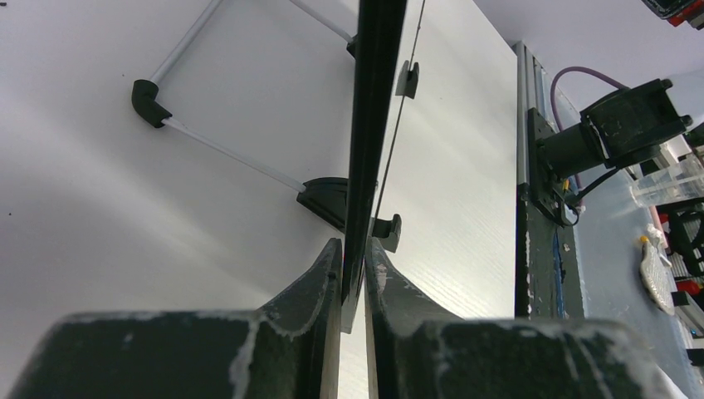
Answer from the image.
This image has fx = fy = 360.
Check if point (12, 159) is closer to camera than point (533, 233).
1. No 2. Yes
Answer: 2.
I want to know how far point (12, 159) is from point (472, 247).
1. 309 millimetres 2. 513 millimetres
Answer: 1.
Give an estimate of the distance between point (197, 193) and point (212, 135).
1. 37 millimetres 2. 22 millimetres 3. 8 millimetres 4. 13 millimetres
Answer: 1.
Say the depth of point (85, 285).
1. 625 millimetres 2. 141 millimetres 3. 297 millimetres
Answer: 2.
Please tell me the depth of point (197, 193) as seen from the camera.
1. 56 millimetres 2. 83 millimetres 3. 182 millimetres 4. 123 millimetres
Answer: 3.
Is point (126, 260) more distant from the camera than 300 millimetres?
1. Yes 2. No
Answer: 2.
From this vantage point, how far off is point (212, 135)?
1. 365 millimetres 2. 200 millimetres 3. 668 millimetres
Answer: 2.
